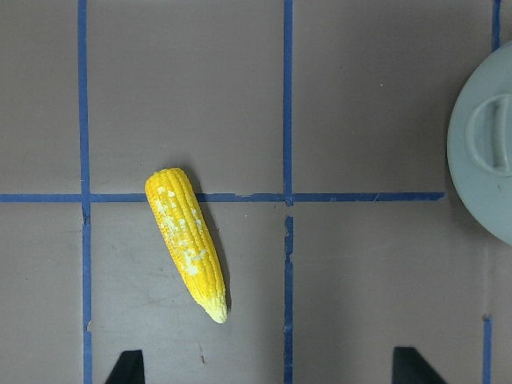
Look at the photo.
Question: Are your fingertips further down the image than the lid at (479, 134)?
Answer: yes

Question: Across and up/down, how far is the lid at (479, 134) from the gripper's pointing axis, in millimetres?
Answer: right: 221 mm, up: 106 mm

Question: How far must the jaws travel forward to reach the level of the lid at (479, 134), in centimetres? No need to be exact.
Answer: around 24 cm

